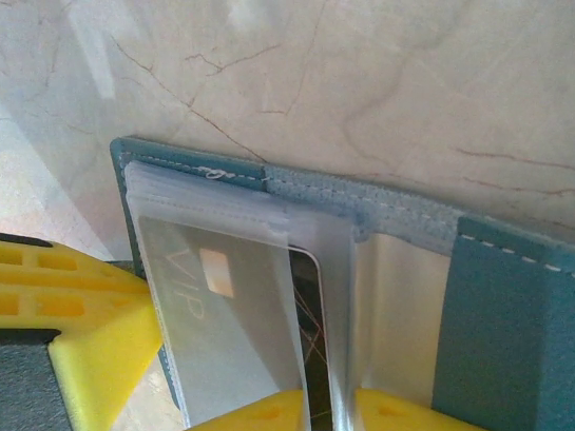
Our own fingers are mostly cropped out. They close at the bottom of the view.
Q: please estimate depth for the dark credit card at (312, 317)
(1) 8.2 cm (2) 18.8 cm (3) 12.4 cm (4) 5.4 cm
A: (1)
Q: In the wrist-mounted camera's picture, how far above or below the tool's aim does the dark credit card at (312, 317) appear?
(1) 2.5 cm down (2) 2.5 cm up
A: (2)
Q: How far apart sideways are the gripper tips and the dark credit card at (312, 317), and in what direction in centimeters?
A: 0.4 cm left
